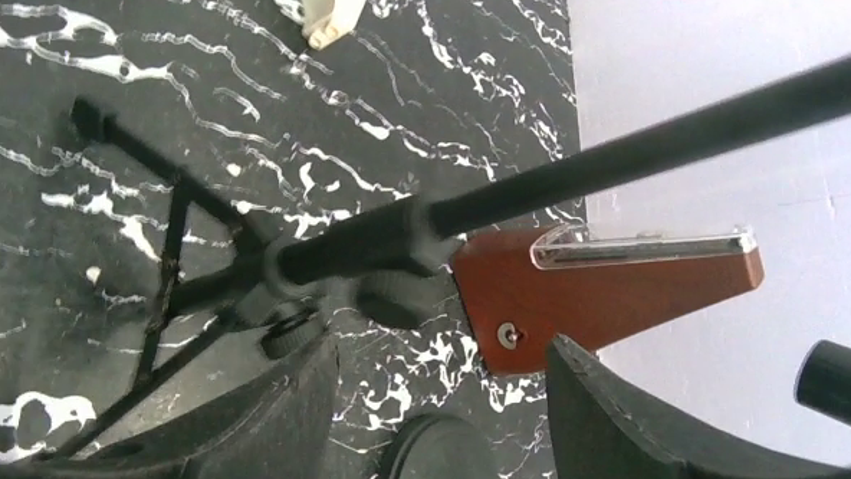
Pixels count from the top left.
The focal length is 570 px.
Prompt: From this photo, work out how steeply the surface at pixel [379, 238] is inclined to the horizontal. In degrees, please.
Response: 81

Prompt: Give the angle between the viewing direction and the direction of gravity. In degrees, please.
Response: 52

